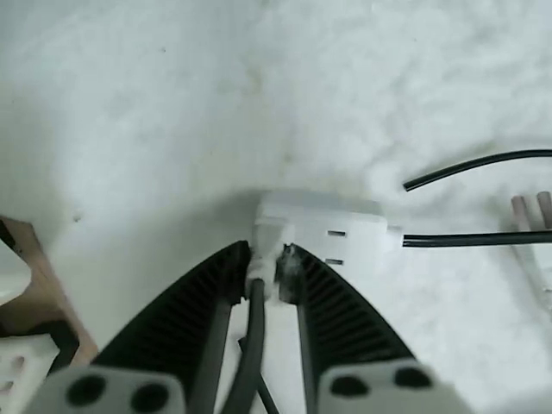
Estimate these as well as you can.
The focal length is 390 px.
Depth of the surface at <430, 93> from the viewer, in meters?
0.164 m
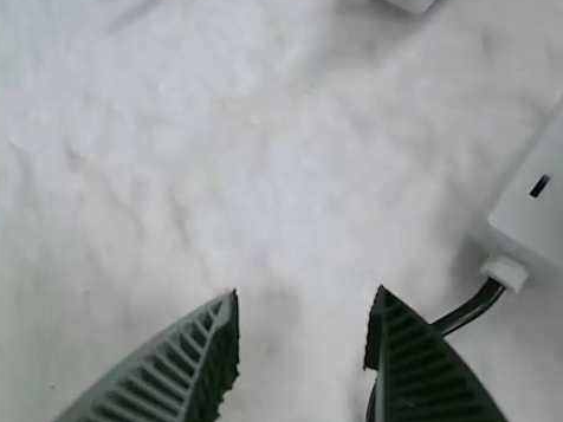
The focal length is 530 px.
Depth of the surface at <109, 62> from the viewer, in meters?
0.212 m
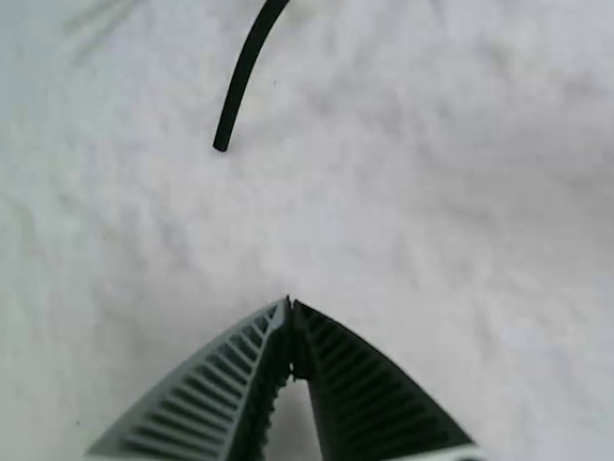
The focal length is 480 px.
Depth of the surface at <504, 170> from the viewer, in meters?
0.136 m
